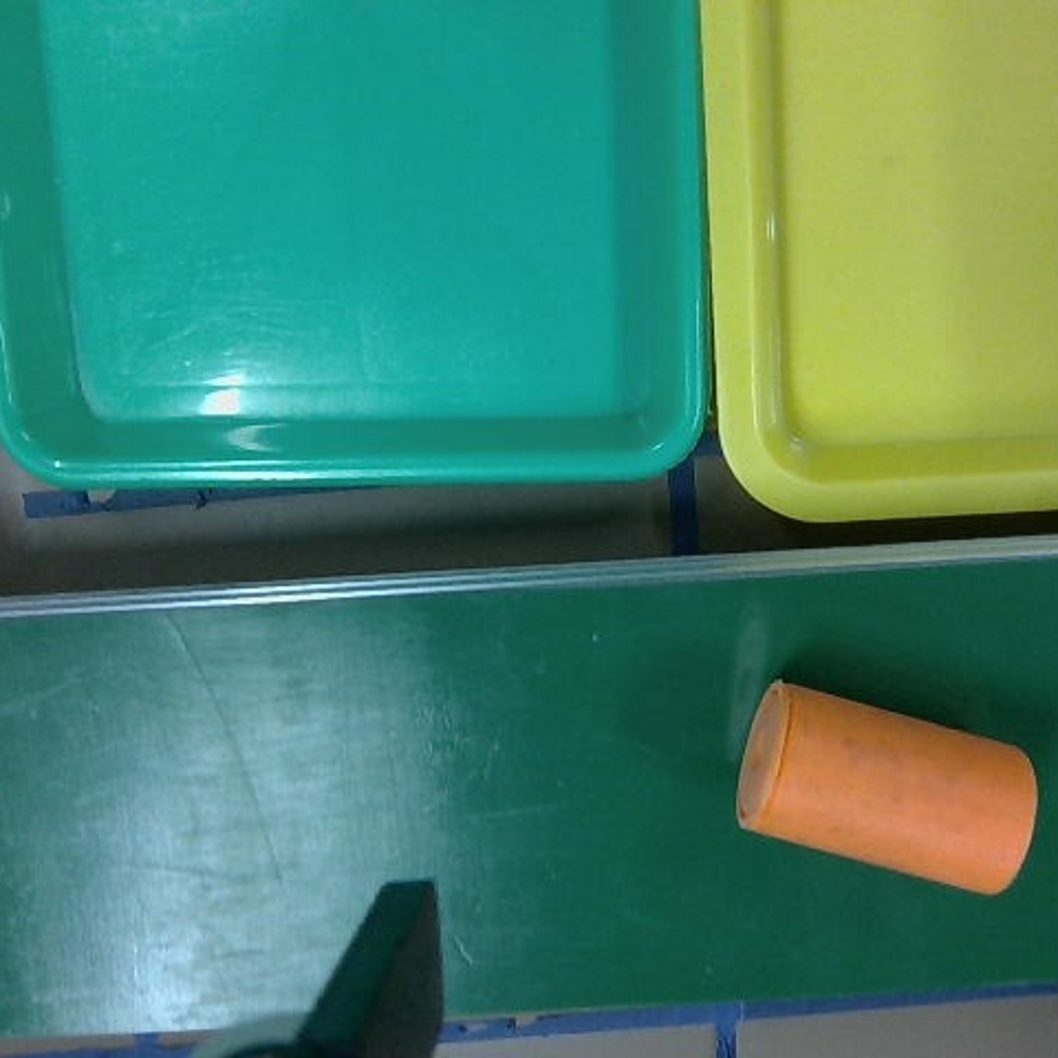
- the plain orange cylinder at pixel [895, 792] width (real): 46 mm
- object length the plain orange cylinder at pixel [895, 792]: 89 mm
